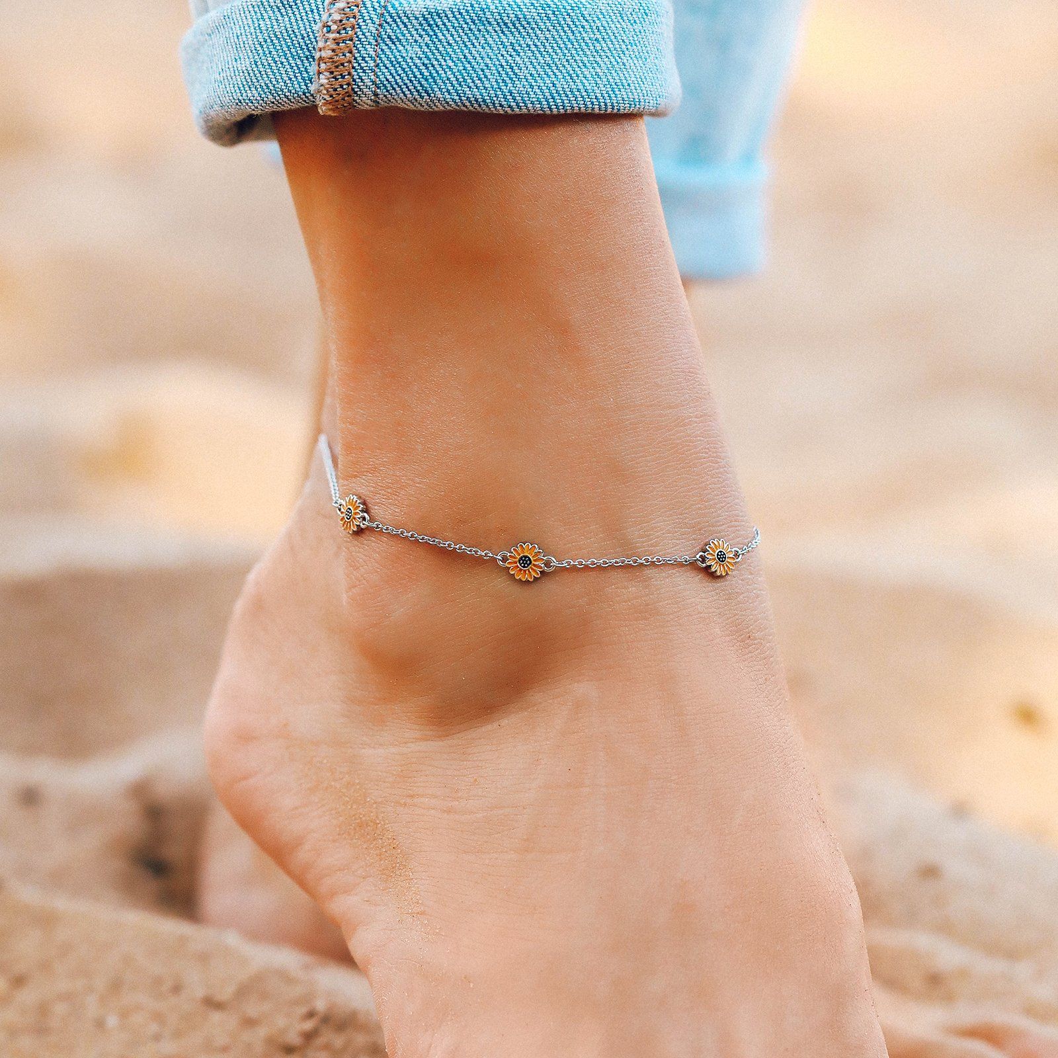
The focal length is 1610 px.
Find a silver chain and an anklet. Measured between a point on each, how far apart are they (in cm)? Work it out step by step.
Silver chain: pixel (504, 555), depth ≈ 28.3 cm
Anklet: pixel (526, 555), depth ≈ 28.2 cm
Gap across the image ≈ 0.4 cm
Depth gap = 28.3 - 28.2 = 0.1 cm
Straight-line distance = sqrt(gap across the image^2 + depth gap^2) = sqrt(0.4^2 + 0.1^2) = 0.4 cm
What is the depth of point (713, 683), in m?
0.28
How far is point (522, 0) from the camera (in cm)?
25.4
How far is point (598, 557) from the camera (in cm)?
28.1
